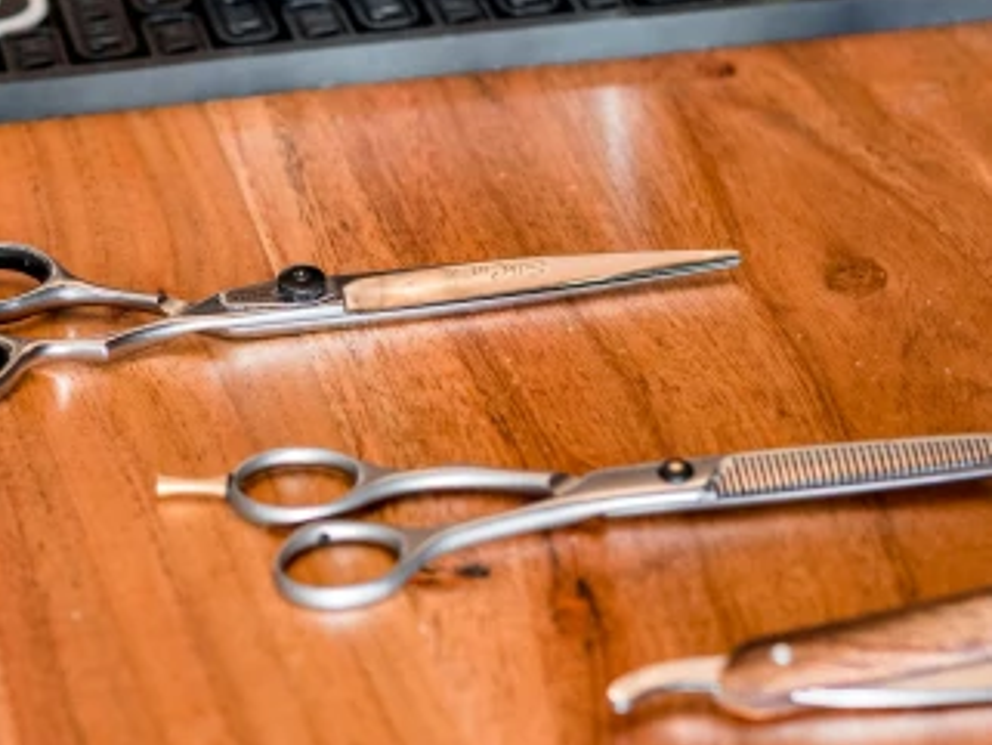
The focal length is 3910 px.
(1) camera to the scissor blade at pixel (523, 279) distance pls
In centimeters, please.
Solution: approx. 74.0 centimeters
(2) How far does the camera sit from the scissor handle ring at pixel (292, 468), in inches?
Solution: approx. 27.7 inches
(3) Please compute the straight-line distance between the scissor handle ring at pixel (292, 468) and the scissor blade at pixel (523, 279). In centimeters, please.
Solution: approx. 6.8 centimeters
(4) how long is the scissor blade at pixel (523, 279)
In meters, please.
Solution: approx. 0.075 meters
